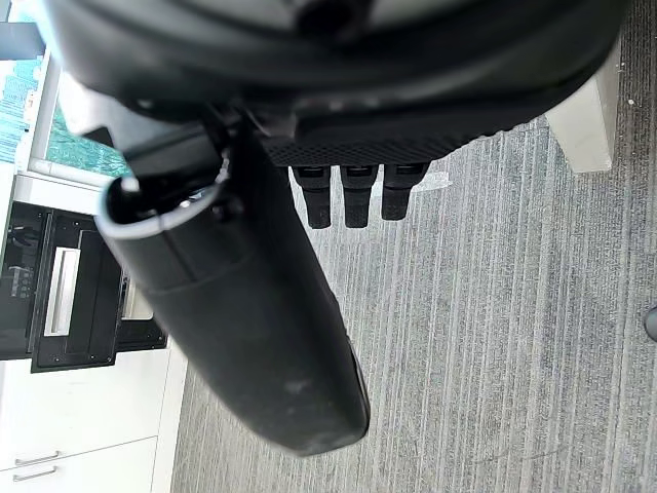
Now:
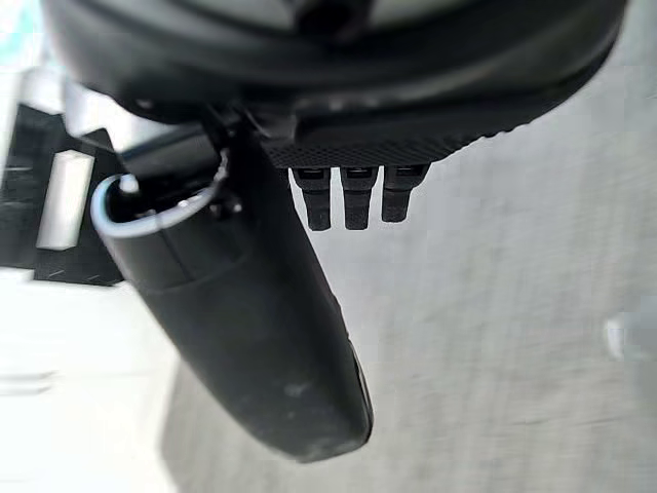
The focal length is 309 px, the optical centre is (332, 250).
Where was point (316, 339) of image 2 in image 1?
on the gripper
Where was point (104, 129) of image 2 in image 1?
on the gripper
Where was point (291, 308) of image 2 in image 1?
on the gripper
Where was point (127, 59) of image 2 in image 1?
on the gripper
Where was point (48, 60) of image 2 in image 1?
hidden
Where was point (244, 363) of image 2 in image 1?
on the gripper
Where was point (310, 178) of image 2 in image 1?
on the gripper
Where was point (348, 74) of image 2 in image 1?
on the gripper
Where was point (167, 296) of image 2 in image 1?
on the gripper
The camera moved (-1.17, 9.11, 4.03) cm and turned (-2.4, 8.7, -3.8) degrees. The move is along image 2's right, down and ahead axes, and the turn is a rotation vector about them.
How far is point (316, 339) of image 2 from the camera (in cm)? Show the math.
Match in image 1: it moves with the camera, so can't triangulate
Estimated depth ≈ 6.7 cm
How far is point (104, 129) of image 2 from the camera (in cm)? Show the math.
Match in image 1: it moves with the camera, so can't triangulate
Estimated depth ≈ 5.2 cm
